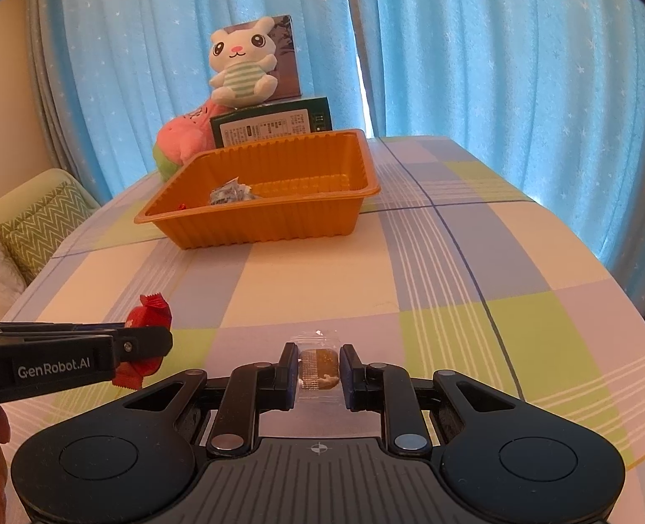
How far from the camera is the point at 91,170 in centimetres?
116.0

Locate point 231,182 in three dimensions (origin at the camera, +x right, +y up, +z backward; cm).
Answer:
(-11.7, 10.3, -38.3)

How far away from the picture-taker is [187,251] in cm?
36.1

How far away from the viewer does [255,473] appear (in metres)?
0.04

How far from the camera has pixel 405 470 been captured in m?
0.05

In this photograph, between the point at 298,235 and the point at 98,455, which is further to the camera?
the point at 298,235

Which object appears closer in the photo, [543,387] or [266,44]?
[543,387]

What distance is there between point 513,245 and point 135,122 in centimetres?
125.9

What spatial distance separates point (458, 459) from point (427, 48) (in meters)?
0.85

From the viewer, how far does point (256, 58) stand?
45.9 cm

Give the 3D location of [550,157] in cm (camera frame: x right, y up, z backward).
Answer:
(62.7, 29.7, -65.9)

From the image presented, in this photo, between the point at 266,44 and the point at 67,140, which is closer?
the point at 266,44

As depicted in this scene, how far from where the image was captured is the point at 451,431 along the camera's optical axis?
0.07 m

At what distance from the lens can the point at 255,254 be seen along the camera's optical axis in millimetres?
335

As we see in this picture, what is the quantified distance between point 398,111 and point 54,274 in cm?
84.9

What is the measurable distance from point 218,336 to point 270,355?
0.05m

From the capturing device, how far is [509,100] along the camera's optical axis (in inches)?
23.58
